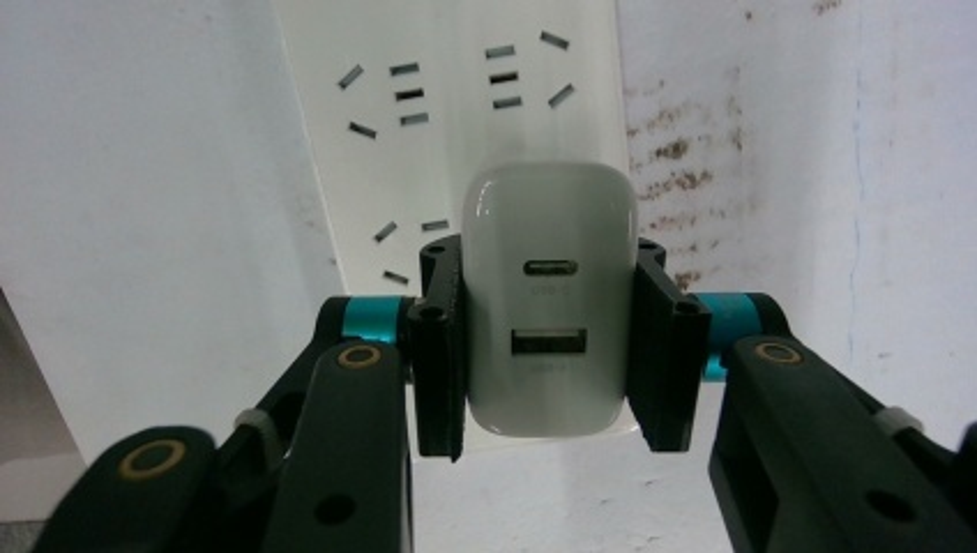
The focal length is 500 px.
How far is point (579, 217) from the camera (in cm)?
9.1
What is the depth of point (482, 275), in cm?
9.4
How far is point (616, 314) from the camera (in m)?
0.095
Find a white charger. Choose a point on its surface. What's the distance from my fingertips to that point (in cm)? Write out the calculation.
Where the fingertips would meet: at (527, 305), depth ≈ 11.2 cm
White charger: at (547, 220), depth ≈ 9.1 cm
Ahead = object depth − fingertip depth = 9.1 − 11.2 = -2.1 cm
Right of the fingertips ≈ 0.2 cm
Down from the fingertips ≈ -1.7 cm
Distance = √(ahead² + right² + down²) = √((-2.1)² + 0.2² + (-1.7)²) = 2.7 cm
